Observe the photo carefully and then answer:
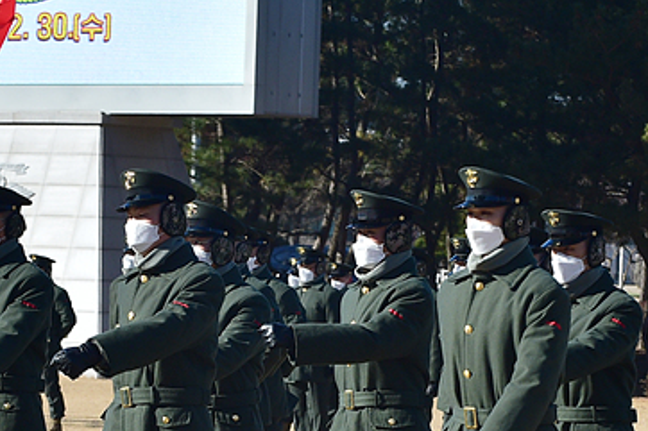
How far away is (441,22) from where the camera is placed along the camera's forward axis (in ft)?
248

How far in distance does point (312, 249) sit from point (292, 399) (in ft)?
7.32

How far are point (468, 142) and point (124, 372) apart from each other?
59.3 meters

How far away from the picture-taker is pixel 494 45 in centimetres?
7405

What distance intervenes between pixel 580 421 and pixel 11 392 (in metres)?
2.41

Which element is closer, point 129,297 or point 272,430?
point 129,297

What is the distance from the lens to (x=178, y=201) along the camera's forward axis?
14.4m

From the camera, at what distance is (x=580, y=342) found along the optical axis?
15974 mm

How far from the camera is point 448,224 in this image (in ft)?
248

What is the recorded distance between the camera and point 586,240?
51.4 feet

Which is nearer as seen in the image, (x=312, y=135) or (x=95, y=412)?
(x=95, y=412)

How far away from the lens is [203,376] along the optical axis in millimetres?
14338

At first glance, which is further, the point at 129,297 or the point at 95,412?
the point at 95,412

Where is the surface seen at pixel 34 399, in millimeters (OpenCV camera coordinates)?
(-1203, 767, 16545)

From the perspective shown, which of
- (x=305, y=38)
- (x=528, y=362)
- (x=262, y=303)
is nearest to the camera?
(x=528, y=362)

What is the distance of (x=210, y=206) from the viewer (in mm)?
18314

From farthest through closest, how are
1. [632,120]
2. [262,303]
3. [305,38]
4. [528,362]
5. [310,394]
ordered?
[632,120]
[305,38]
[310,394]
[262,303]
[528,362]

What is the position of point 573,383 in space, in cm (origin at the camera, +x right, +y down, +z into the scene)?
(107, 72, 1699)

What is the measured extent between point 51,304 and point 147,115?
41.6 meters

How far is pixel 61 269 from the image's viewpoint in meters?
59.0

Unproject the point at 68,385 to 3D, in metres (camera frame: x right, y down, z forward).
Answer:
(-3.69, 2.46, 57.49)

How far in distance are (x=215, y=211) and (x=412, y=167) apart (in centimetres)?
6104

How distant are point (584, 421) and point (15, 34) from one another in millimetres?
38457
